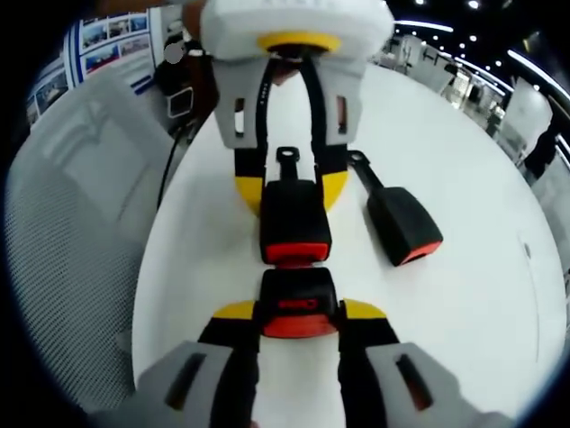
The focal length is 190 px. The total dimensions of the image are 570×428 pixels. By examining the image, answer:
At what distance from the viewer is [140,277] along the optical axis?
0.133 meters

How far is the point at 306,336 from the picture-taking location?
0.097 m

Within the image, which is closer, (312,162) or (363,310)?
(363,310)

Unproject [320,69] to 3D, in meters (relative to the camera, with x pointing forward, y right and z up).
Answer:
(0.085, 0.019, 0.083)

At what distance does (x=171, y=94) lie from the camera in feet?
4.278

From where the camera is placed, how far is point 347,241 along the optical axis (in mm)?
157

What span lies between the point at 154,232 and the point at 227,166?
11.4cm

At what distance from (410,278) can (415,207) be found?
64 millimetres

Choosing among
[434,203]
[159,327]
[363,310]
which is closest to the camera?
[363,310]

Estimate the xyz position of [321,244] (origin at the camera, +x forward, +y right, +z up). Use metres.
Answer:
(0.123, 0.024, -0.020)

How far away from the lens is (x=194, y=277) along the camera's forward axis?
0.138 metres

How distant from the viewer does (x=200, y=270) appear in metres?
0.141

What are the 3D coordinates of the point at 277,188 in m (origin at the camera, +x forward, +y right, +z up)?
(0.157, -0.006, 0.021)

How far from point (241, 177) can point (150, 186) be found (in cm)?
15.7

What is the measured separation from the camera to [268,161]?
0.222 metres

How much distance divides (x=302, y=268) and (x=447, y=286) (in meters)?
0.150

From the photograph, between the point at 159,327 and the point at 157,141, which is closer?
the point at 159,327

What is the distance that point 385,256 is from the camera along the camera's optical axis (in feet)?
0.485

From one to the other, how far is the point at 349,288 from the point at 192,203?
17.0 centimetres

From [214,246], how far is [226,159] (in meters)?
0.121

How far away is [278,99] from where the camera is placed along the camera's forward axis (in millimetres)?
353

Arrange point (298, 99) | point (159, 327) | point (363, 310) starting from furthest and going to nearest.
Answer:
point (298, 99), point (159, 327), point (363, 310)

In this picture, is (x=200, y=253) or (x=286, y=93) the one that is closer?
(x=200, y=253)
